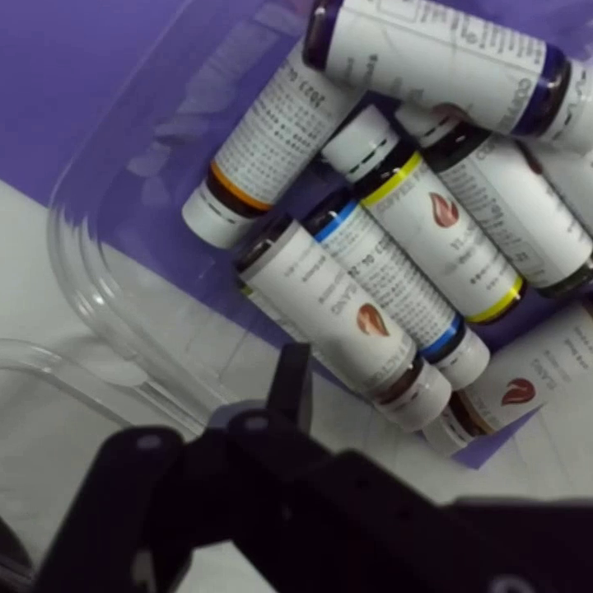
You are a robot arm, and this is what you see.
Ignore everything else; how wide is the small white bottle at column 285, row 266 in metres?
0.023m
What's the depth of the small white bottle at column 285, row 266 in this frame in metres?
0.171m
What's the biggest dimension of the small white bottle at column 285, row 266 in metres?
0.081m
